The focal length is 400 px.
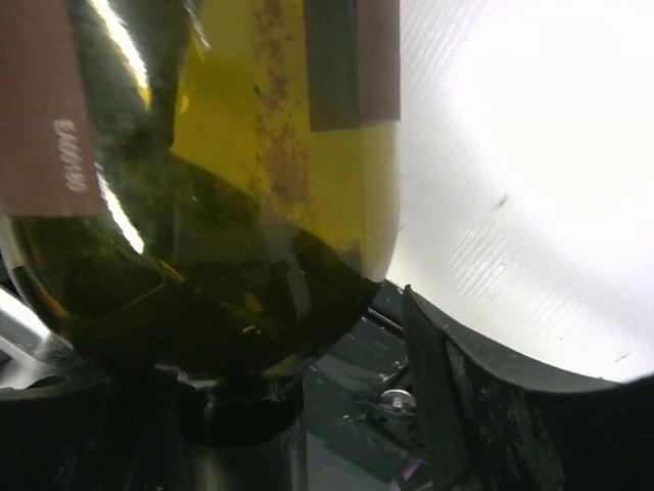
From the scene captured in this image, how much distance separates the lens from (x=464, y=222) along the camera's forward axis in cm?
26.4

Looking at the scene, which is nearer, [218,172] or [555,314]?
[218,172]

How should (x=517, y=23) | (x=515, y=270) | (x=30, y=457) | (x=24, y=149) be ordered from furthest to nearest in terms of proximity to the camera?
1. (x=515, y=270)
2. (x=517, y=23)
3. (x=24, y=149)
4. (x=30, y=457)

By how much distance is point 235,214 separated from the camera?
0.078 m

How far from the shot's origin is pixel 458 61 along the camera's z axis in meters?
0.234

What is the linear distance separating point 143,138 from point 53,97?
0.017 m

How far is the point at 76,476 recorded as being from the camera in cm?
6.1

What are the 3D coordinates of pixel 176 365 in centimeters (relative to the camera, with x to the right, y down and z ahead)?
(-3.2, 2.4, 8.2)

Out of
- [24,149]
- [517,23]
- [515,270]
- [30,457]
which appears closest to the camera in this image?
[30,457]

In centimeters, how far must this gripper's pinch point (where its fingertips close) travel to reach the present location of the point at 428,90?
16.2

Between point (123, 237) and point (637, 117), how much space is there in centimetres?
27.4

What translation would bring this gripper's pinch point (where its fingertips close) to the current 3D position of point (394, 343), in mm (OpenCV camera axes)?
(55, 53, 155)

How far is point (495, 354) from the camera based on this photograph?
3.43 inches

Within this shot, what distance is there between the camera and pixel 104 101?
72 mm

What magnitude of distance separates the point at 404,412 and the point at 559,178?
204 mm

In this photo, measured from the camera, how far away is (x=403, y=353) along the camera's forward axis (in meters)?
0.305

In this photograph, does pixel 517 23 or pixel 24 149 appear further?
pixel 517 23

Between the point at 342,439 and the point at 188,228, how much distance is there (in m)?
0.316

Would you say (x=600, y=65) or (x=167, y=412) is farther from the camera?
(x=600, y=65)

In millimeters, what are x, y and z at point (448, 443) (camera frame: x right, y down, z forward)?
(26, 42, 86)

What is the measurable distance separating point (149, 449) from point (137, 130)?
0.206 feet

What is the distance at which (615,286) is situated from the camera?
26.1 centimetres

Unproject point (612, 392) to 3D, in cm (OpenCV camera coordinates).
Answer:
(2.9, 1.5, 4.1)

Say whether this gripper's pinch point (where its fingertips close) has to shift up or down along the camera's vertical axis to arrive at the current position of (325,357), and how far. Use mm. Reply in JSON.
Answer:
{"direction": "down", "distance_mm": 67}

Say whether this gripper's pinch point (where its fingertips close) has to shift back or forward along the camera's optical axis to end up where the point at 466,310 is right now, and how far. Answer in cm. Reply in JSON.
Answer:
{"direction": "forward", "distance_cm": 13.5}

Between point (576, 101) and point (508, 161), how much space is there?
48 mm

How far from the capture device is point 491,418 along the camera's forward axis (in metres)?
0.063
